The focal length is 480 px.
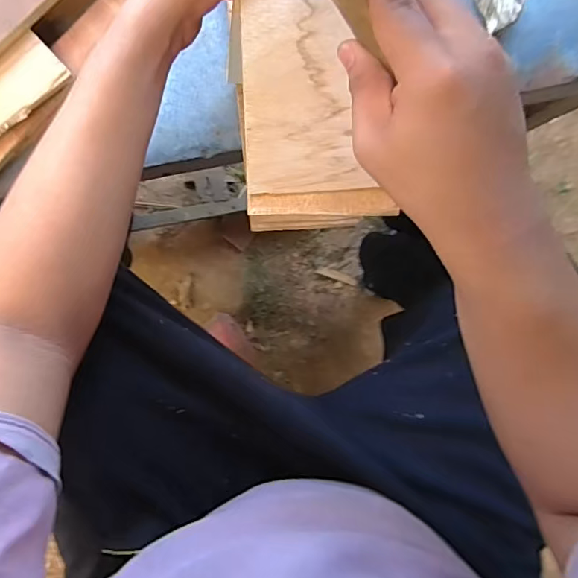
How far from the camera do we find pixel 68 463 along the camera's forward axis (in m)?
0.373

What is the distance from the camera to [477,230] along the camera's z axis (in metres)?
0.268

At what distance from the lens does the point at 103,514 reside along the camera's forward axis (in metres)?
0.391

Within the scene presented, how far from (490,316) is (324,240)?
0.794 m

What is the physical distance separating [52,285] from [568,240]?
1.164m

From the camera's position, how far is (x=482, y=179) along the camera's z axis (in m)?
0.255

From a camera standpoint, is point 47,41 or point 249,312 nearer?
point 47,41

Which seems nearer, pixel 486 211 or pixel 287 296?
pixel 486 211

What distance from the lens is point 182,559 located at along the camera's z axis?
0.293 metres

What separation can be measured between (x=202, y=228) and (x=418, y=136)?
0.791m

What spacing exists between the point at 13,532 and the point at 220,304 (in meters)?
0.827

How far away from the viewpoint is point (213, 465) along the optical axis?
0.445 metres

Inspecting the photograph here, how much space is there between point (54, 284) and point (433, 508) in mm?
438

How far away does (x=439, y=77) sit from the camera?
233 mm

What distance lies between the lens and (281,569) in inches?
12.51

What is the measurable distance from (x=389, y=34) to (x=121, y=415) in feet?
1.106

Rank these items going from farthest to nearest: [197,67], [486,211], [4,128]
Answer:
[197,67], [4,128], [486,211]

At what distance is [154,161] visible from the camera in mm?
459

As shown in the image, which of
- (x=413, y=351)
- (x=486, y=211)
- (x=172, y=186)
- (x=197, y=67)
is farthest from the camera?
(x=172, y=186)

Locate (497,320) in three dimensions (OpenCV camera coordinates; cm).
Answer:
(11.7, 1.6, 30.9)

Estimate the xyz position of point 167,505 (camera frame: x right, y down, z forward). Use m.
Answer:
(-0.105, 0.180, 0.414)

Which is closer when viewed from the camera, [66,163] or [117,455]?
[66,163]

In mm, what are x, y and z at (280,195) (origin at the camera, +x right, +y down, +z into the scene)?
(-8, -69, 344)
